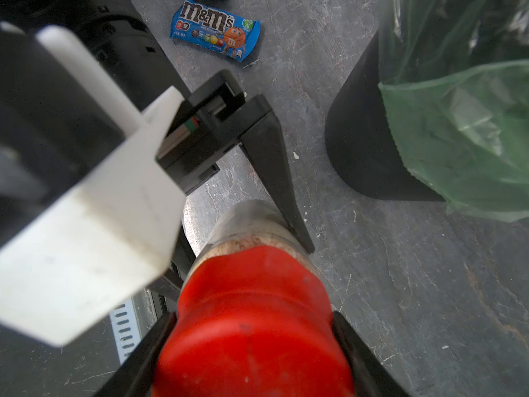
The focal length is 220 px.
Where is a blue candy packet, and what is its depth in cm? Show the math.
Pixel: (214, 32)
Endpoints: (173, 17), (255, 43)
Size in the image = sqrt((255 - 173)^2 + (43 - 17)^2) = 86 px
Physical size: about 12.9 cm
Distance = focal length * physical size / size in the image = 220 * 12.9 / 86 = 33.0 cm
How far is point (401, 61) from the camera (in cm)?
12.7
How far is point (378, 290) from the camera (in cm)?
31.3
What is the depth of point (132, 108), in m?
0.06
